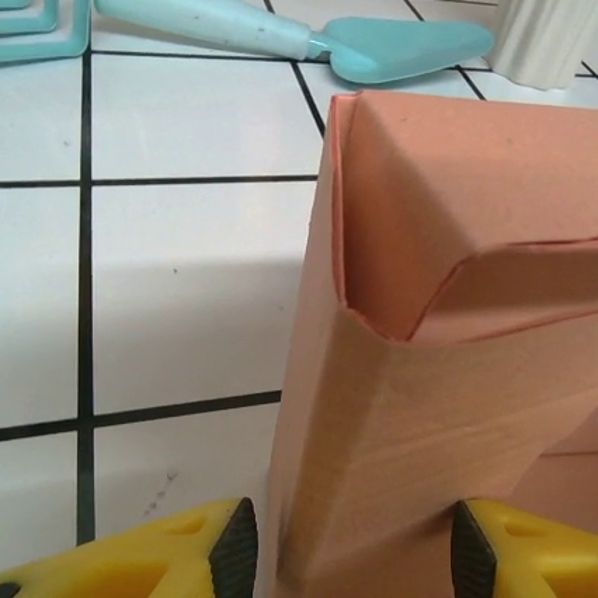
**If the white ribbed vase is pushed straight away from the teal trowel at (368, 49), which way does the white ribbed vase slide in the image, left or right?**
right

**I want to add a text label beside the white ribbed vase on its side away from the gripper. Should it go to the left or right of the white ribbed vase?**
right

